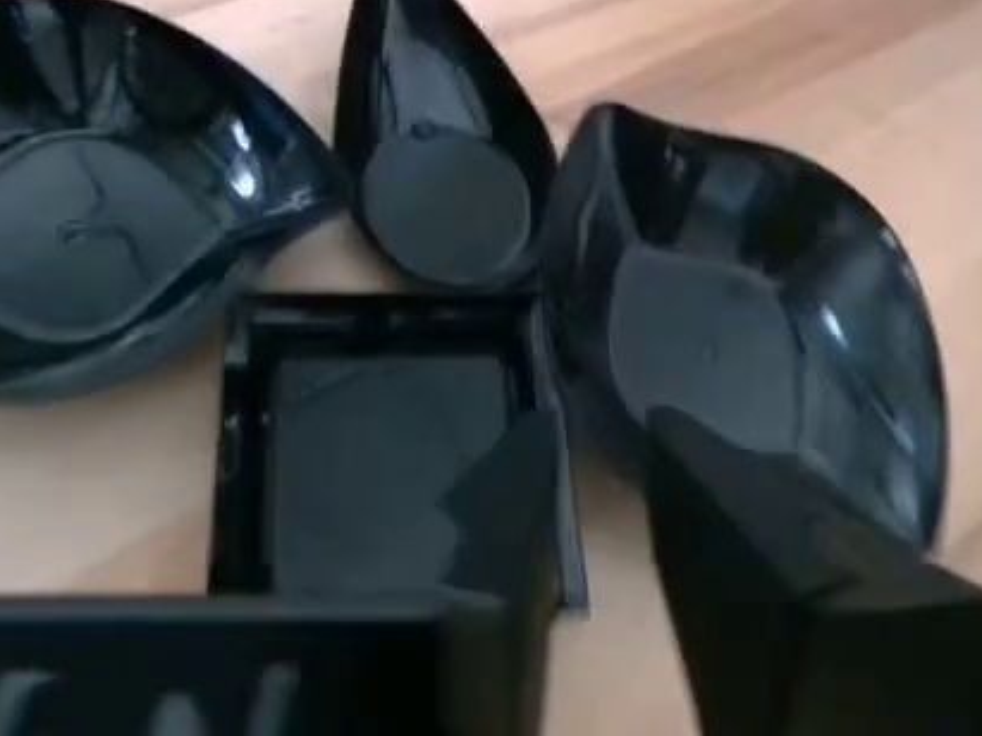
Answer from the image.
**Give a pixel on a teardrop, and its distance along the optical axis in cm.**
(436, 139), 18.2 centimetres

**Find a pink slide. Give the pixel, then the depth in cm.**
not in this picture

